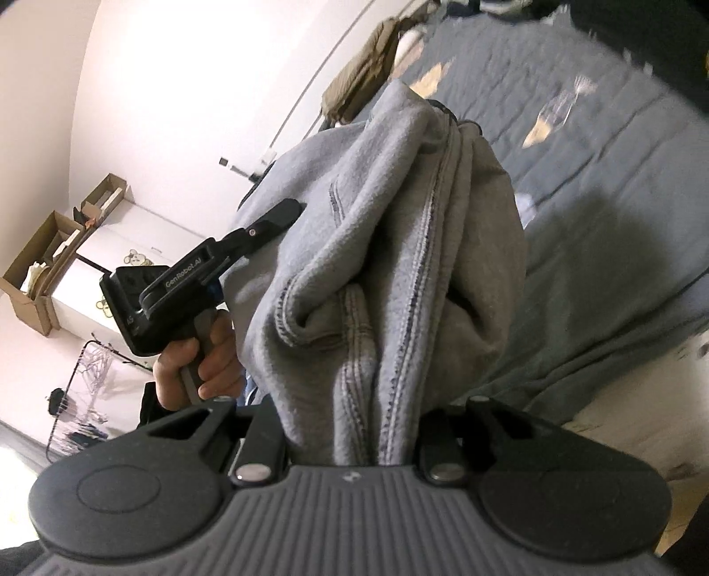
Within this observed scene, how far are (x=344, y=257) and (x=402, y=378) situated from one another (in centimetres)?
3.5

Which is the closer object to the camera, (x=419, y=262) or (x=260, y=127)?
(x=419, y=262)

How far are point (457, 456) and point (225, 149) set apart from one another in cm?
244.4

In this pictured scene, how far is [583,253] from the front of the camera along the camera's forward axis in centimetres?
22.1

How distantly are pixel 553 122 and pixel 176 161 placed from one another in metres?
2.541

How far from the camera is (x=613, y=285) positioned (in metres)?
0.187

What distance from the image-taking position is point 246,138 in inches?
77.90

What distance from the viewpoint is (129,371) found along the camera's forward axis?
2098mm

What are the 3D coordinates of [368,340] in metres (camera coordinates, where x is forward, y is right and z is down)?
(0.083, 0.005, 0.011)

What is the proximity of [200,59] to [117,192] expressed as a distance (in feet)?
4.642

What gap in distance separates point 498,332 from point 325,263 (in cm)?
5.4

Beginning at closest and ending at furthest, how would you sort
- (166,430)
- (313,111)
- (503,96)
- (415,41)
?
(166,430), (503,96), (415,41), (313,111)

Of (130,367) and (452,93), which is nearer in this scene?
(452,93)

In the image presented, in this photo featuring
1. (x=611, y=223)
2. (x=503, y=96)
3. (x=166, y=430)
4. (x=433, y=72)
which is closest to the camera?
(x=166, y=430)

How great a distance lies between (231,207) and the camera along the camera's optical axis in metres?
2.467

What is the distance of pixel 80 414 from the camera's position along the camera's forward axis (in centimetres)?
163.2

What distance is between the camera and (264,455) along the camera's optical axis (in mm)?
63

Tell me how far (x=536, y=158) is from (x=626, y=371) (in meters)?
0.262

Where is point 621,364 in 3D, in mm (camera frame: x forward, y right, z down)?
(166, 186, 46)

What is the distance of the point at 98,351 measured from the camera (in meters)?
1.894

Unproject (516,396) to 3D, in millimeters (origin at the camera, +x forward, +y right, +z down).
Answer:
(233, 133, 79)

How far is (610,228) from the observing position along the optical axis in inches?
7.93

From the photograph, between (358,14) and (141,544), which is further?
(358,14)
